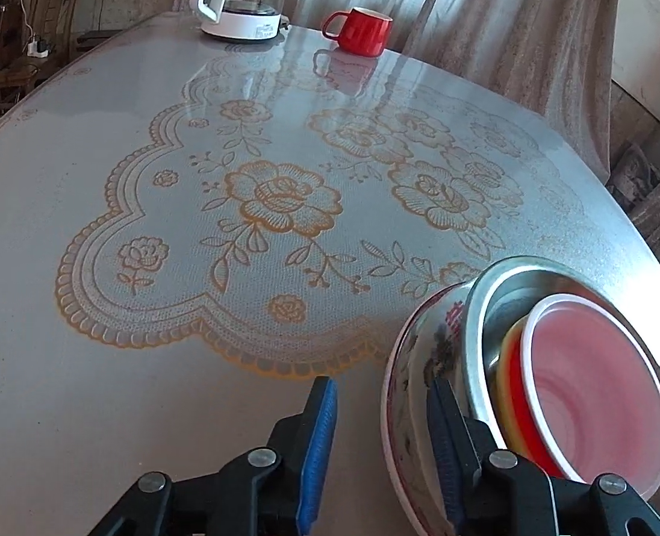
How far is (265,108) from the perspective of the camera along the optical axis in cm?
36.7

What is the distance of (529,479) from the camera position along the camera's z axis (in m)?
0.061

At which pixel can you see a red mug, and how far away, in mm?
(358, 26), 569 mm

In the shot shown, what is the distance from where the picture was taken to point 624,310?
0.317 meters

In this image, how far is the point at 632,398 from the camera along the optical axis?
0.520 feet

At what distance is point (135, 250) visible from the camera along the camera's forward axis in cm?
20.7

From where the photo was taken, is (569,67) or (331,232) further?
(569,67)

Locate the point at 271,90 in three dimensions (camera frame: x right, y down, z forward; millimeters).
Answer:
(-74, -210, 402)

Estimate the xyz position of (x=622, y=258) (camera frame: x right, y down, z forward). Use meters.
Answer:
(0.413, -0.021, 0.406)

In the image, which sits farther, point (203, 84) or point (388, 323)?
point (203, 84)

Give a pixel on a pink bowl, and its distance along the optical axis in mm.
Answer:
[599,386], 177 mm

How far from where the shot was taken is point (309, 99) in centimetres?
41.1

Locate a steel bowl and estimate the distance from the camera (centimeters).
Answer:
(478, 315), 14.3 centimeters

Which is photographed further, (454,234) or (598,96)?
(598,96)

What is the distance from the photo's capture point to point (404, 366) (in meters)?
0.158

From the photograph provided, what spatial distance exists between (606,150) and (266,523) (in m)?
2.290

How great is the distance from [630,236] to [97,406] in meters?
0.718

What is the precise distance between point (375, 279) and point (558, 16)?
1.856 metres

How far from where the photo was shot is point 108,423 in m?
0.139
